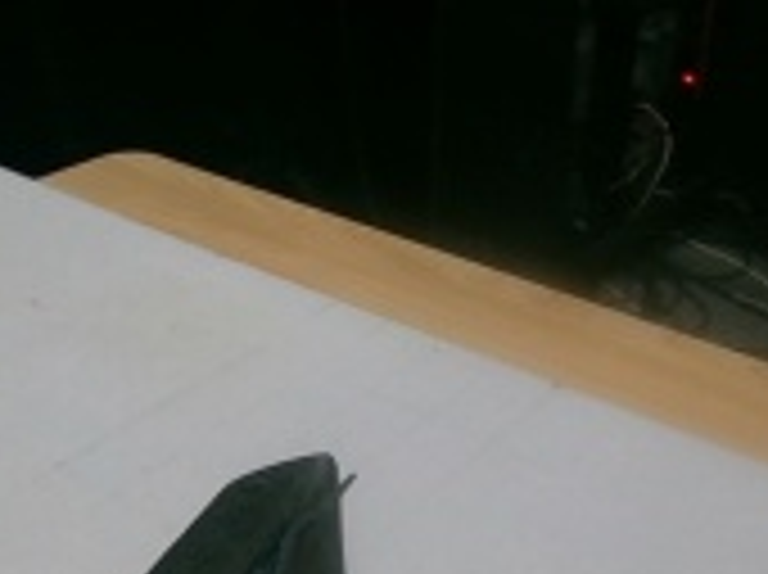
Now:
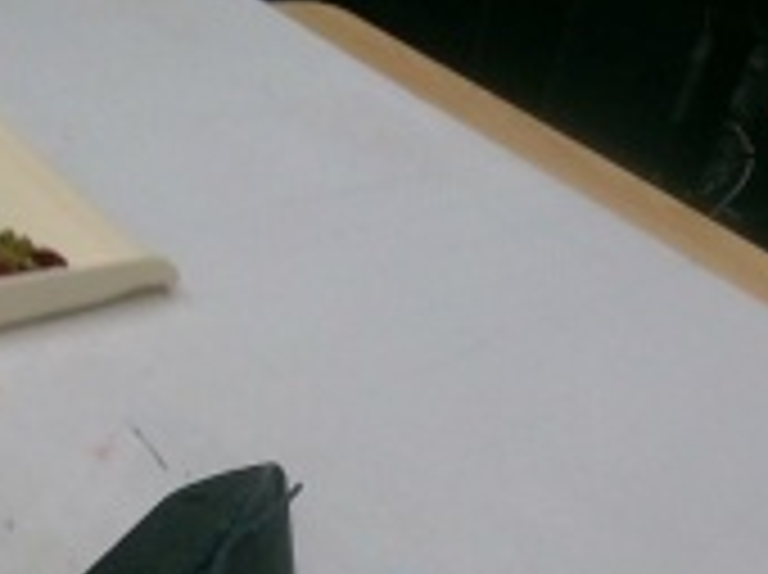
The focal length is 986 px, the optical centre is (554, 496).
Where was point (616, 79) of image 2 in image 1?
[502, 97]
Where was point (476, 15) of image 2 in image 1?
[343, 71]
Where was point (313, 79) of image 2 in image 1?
[94, 271]
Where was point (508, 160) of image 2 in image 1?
[328, 310]
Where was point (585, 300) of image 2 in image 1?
[426, 490]
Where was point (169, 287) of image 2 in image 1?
out of view
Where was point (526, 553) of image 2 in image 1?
out of view
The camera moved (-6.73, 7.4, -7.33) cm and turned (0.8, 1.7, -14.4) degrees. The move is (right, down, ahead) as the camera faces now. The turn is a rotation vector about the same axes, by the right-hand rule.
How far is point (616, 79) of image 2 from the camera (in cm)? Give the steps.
Same point in image 1: (502, 97)
Lens distortion: small
With the camera's turn undone = (502, 97) rotated by (-0.8, -1.7, 14.4) degrees = (572, 109)
Shift in x = 572 - 616 = -44 px
Pixels from centre = 572 - 554 = 18 px
Depth = (focal length × move right - pixels from centre × move ahead) / shift = (986 × (-6.73) - 18 × (-7.33)) / (-44) = (-6635.78 - (-131.94)) / (-44) = -6503.84 / (-44) = 147.8 cm
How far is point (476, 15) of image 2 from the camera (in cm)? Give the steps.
Same point in image 1: (343, 71)
Lens distortion: small
With the camera's turn undone = (343, 71) rotated by (-0.8, -1.7, 14.4) degrees = (425, 42)
Shift in x = 425 - 476 = -51 px
Pixels from centre = 425 - 554 = -129 px
Depth = (focal length × move right - pixels from centre × move ahead) / shift = (986 × (-6.73) - (-129) × (-7.33)) / (-51) = (-6635.78 - 945.57) / (-51) = -7581.35 / (-51) = 148.7 cm
